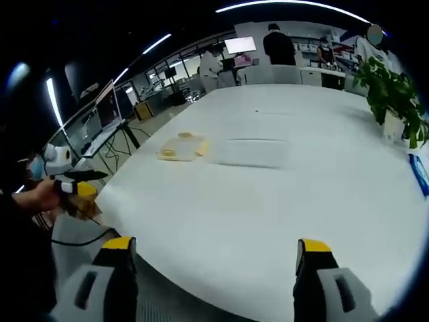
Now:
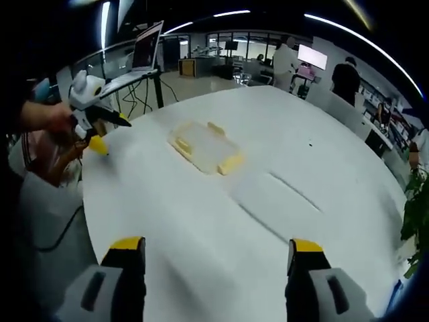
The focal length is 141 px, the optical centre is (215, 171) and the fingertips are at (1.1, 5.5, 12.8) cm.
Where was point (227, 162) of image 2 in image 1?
[201, 147]
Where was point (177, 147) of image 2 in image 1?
[165, 157]
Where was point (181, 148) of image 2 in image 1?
[167, 156]
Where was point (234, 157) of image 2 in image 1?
[205, 143]
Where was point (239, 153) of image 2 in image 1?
[207, 140]
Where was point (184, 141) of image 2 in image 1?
[168, 150]
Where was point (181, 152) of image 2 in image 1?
[169, 158]
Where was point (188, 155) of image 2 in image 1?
[174, 157]
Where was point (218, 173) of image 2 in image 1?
[198, 156]
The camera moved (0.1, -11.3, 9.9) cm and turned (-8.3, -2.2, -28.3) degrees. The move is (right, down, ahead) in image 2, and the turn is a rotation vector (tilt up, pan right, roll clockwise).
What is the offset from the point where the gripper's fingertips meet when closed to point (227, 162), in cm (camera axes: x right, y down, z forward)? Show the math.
Same point in image 1: (201, 147)
Lens distortion: small
Corrected for the turn = (201, 147) rotated by (8.3, 2.2, 28.3) degrees = (224, 124)
Parallax in y = 124 − 162 = -38 px
Pixels from centre = 124 − 171 = -47 px
Depth = (focal length × move down − pixels from centre × move ahead) / parallax = (141 × (-11.3) − (-47) × 9.9) / (-38) = (-1593.3 − (-465.3)) / (-38) = -1128 / (-38) = 29.7 cm
Right of the camera ≈ 2.6 cm
Down from the camera ≈ -2.1 cm
Offset = (right, down, depth) − fingertips = (2.6, -2.1, 29.7) − (1.1, 5.5, 12.8) = (1.5, -7.6, 16.9) cm
Between the fingers? no
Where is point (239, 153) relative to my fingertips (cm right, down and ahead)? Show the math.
Same point in image 1: (207, 140)
Lens distortion: small
Corrected for the turn = (207, 140) rotated by (8.3, 2.2, 28.3) degrees = (233, 120)
Parallax in y = 120 − 153 = -33 px
Pixels from centre = 120 − 171 = -51 px
Depth = (focal length × move down − pixels from centre × move ahead) / parallax = (141 × (-11.3) − (-51) × 9.9) / (-33) = (-1593.3 − (-504.9)) / (-33) = -1088.4 / (-33) = 33.0 cm
Right of the camera ≈ 5.9 cm
Down from the camera ≈ -4.4 cm
Offset = (right, down, depth) − fingertips = (5.9, -4.4, 33.0) − (1.1, 5.5, 12.8) = (4.8, -9.9, 20.2) cm
Between the fingers? no
